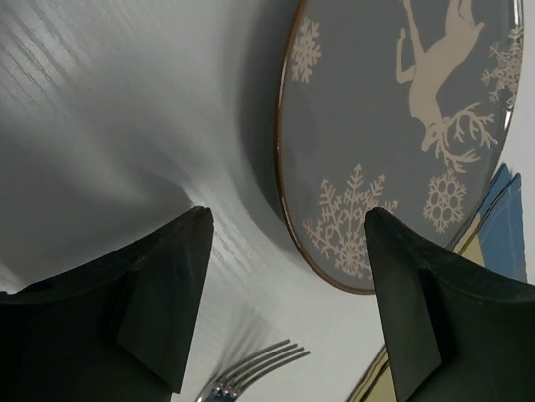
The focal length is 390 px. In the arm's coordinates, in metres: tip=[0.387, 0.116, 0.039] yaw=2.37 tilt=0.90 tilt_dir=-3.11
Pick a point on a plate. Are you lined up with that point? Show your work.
Plate: at (408, 76)
Where the gripper would land, going straight down: (250, 194)
Error right in the image ≈ 0.102 m
Error up in the image ≈ 0.047 m
Image right, in the arm's axes = (cos(yaw), sin(yaw)) = (cos(2.37), sin(2.37)) = (-0.717, 0.697)
Image up, in the arm's axes = (-sin(yaw), cos(yaw)) = (-0.697, -0.717)
Move = error right × image right + error up × image up = 0.102 × (-0.717, 0.697) + 0.047 × (-0.697, -0.717) = (-0.106, 0.037) m
New position = tip + move = (0.387, 0.116) + (-0.106, 0.037) = (0.281, 0.153) m
Length of the move = √((-0.106)² + 0.037²) = 0.112 m
Lined up (within 0.02 m)? 0.112 ≥ 0.02, so no
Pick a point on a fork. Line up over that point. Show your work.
Fork: at (256, 367)
Where the gripper would land, going straight down: (250, 194)
Error right in the image ≈ 0.001 m
Error up in the image ≈ -0.095 m
Image right, in the arm's axes = (cos(yaw), sin(yaw)) = (cos(2.37), sin(2.37)) = (-0.717, 0.697)
Image up, in the arm's axes = (-sin(yaw), cos(yaw)) = (-0.697, -0.717)
Move = error right × image right + error up × image up = 0.001 × (-0.717, 0.697) + (-0.095) × (-0.697, -0.717) = (0.065, 0.069) m
New position = tip + move = (0.387, 0.116) + (0.065, 0.069) = (0.452, 0.185) m
Length of the move = √(0.065² + 0.069²) = 0.095 m
Already lined up (within 0.02 m)? 0.095 ≥ 0.02, so no
